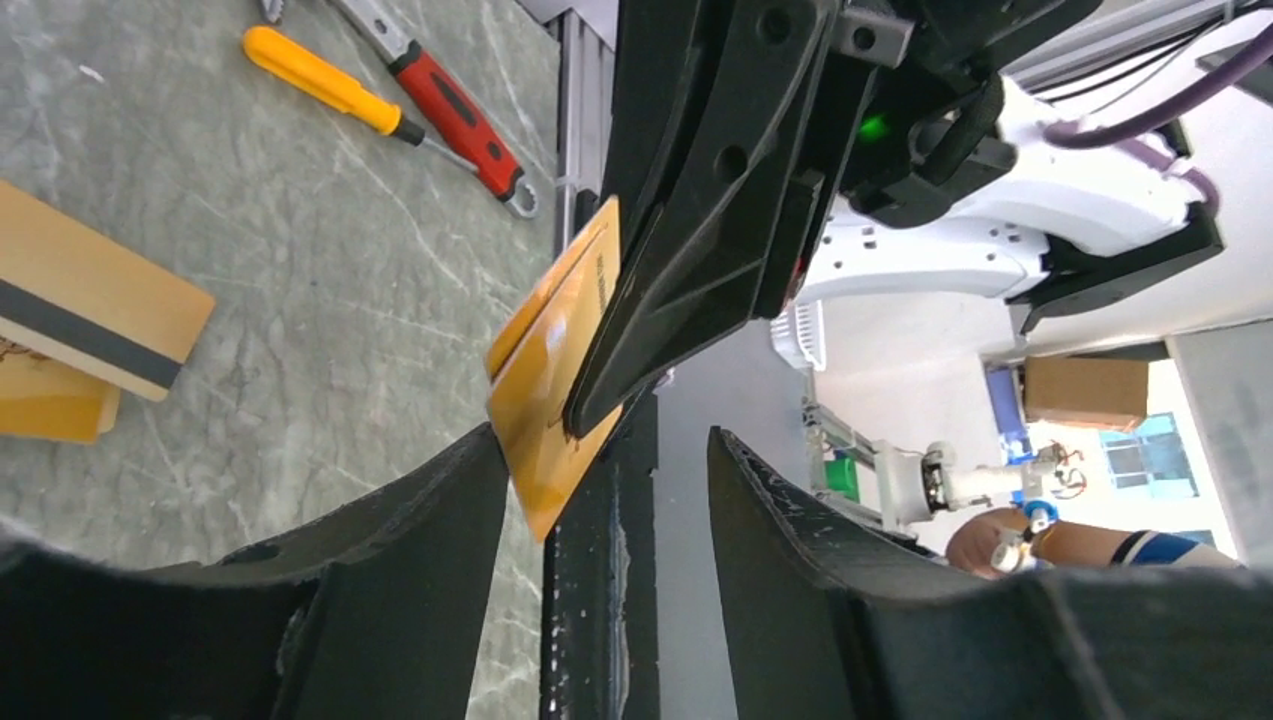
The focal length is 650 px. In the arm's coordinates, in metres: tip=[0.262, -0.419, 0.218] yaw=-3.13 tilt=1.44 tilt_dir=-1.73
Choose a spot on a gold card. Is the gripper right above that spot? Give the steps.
Gold card: at (550, 456)
Where the gripper would land: (211, 539)
Gap right in the picture ~ 0.009 m
Gap up in the picture ~ 0.004 m
Picture right, in the arm's axes = (cos(yaw), sin(yaw)) = (cos(-3.13), sin(-3.13)) = (-1.000, -0.012)
Picture up, in the arm's axes = (-sin(yaw), cos(yaw)) = (0.012, -1.000)
Move = gap right * picture right + gap up * picture up = 0.009 * (-1.000, -0.012) + 0.004 * (0.012, -1.000) = (-0.009, -0.004) m
Goal = tip + move = (0.262, -0.419) + (-0.009, -0.004) = (0.253, -0.423) m
Distance to move = sqrt((-0.009)**2 + (-0.004)**2) = 0.010 m
Lined up (within 0.02 m)? 0.010 < 0.02, so yes
